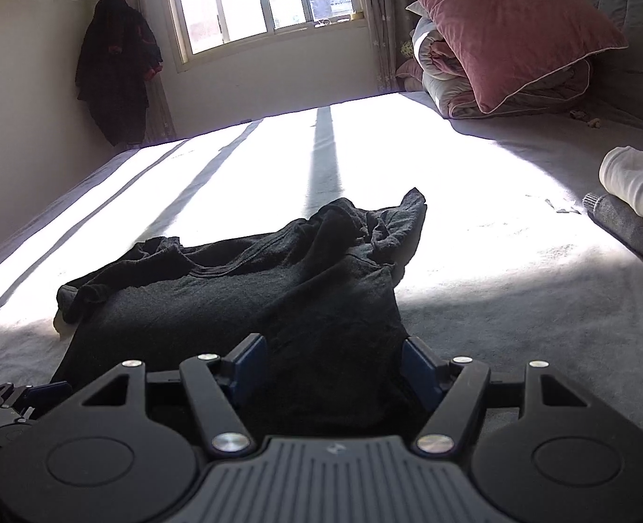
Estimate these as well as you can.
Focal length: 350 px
pixel (212, 39) / pixel (117, 38) distance (centimetres) = 74.3
farther from lens, pixel (251, 271) or pixel (443, 326) = pixel (251, 271)
line length pixel (540, 210) to pixel (171, 225) (centimetres) = 54.0
pixel (117, 38) range from camera (centimetres) = 169.6
depth reading for pixel (172, 38) (centimetres) = 204.3
pixel (171, 225) camera distance (centimetres) = 54.0
